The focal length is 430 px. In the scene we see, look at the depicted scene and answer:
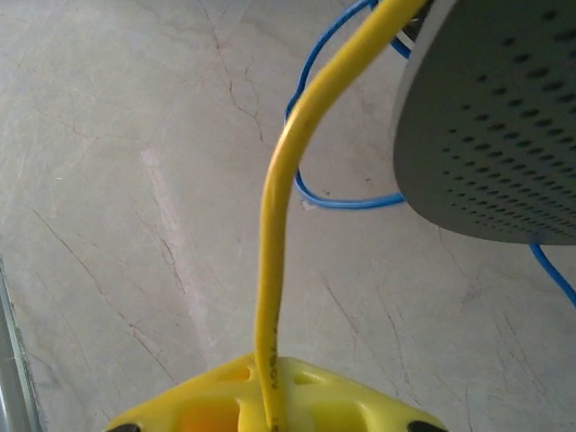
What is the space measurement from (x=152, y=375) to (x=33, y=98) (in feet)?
0.515

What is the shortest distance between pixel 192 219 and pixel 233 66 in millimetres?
74

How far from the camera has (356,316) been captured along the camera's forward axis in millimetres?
178

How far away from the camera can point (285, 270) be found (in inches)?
7.30

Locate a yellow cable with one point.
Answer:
(277, 227)

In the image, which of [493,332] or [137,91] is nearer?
[493,332]

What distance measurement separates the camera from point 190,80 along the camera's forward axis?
0.665ft

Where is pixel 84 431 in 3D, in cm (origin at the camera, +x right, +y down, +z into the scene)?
(-9.7, 10.2, 19.5)

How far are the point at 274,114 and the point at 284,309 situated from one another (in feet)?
0.285

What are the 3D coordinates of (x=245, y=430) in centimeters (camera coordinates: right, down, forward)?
(-0.6, 3.2, 6.2)

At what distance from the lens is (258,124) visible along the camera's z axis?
194 millimetres

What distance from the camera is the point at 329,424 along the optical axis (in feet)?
0.236

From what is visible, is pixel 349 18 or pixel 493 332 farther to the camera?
pixel 349 18

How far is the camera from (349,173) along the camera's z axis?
0.605ft

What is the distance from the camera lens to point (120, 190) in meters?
0.204

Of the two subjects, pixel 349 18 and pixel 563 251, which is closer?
pixel 563 251

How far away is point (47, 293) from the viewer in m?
0.206

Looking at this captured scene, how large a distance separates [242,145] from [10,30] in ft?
0.503
